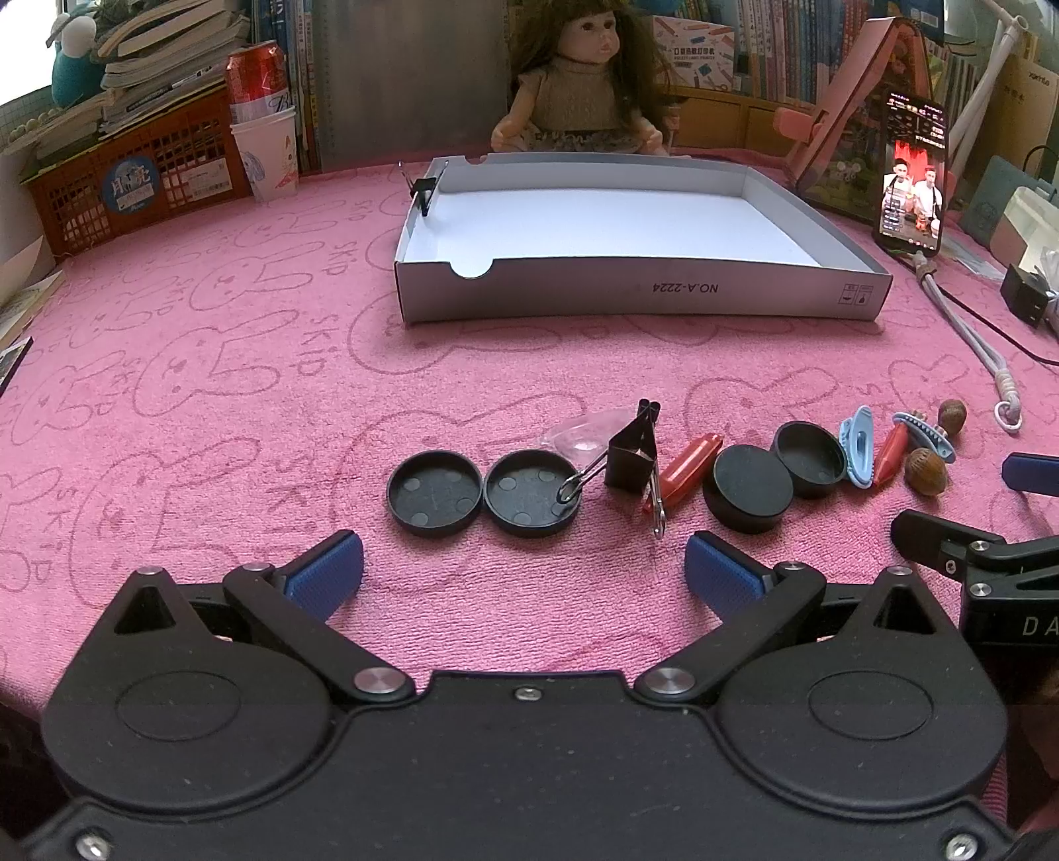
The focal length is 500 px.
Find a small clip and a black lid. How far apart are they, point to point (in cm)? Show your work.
Small clip: pixel (924, 438), depth ≈ 17.6 cm
Black lid: pixel (435, 491), depth ≈ 17.2 cm
Gap across the image ≈ 21.9 cm
Depth gap = 17.6 − 17.2 = 0.4 cm
Straight-line distance = √(gap across the image² + depth gap²) = √(21.9² + 0.4²) = 21.9 cm
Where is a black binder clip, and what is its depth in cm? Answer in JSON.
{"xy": [421, 189], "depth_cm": 31.9}
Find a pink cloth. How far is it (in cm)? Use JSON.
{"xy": [218, 396], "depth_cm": 21.6}
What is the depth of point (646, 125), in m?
0.452
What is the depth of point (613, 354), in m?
0.234
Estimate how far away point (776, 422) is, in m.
0.203
